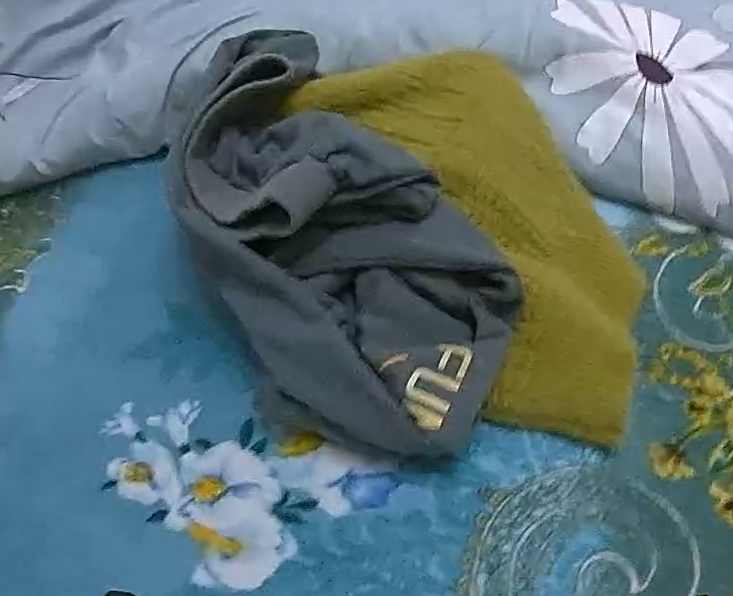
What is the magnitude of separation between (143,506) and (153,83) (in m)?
0.379

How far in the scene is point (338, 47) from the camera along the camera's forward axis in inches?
18.87

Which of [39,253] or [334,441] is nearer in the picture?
[334,441]

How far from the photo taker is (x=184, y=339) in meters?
0.440

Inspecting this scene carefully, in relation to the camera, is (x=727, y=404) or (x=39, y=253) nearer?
(x=727, y=404)

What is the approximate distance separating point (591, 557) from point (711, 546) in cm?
7.7

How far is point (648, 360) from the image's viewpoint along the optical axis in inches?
14.81

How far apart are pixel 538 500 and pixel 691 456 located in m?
0.105

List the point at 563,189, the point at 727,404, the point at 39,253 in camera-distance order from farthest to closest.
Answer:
the point at 39,253 → the point at 563,189 → the point at 727,404

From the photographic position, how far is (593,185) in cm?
46.8

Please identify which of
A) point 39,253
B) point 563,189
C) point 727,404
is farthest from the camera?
point 39,253

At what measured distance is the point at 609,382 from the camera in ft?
1.176

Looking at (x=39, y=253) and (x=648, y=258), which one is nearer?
(x=648, y=258)

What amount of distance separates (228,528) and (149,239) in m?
0.265

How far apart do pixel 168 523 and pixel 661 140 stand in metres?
0.458

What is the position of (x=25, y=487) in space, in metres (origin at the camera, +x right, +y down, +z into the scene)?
(-0.257, 0.129, 0.390)

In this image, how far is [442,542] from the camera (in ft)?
1.074

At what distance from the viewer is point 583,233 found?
0.407 meters

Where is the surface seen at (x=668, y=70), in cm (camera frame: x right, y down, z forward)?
(24.4, -20.0, 44.4)

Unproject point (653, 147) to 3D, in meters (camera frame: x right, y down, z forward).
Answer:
(0.224, -0.128, 0.442)

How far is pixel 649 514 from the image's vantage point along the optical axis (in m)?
0.318

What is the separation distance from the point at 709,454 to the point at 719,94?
0.970 feet

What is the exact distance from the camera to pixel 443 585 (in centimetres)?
31.3
